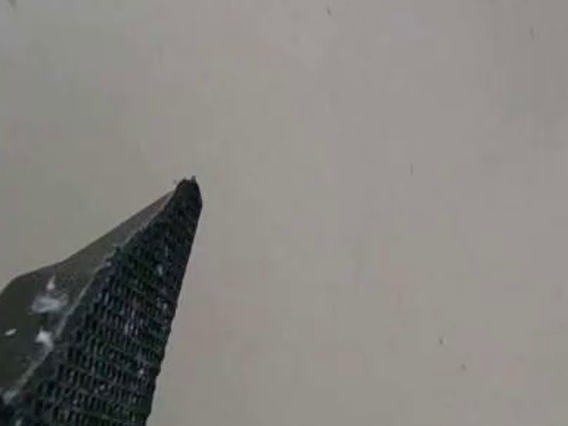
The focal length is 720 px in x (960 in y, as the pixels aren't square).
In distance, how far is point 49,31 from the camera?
518 mm

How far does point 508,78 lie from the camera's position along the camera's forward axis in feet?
1.487

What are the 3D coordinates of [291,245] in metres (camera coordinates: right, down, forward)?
(0.008, 0.017, 0.532)

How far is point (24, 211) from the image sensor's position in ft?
1.878

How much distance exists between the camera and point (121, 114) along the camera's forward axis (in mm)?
527

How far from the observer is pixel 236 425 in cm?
59.8

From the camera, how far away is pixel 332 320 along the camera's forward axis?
0.547 metres

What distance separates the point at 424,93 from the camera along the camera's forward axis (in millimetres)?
471

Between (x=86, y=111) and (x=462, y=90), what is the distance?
0.260 metres

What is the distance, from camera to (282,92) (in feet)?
1.621

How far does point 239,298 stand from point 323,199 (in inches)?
3.57

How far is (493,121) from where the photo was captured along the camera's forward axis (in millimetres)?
466

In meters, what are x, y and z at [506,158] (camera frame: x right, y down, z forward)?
(0.152, -0.027, 0.472)

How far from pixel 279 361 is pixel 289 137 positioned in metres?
0.140

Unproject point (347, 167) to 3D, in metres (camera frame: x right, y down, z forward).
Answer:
(0.046, -0.024, 0.502)

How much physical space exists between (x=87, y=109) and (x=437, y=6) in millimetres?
248

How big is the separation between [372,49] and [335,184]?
0.080 m

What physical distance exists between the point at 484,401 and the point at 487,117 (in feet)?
0.575
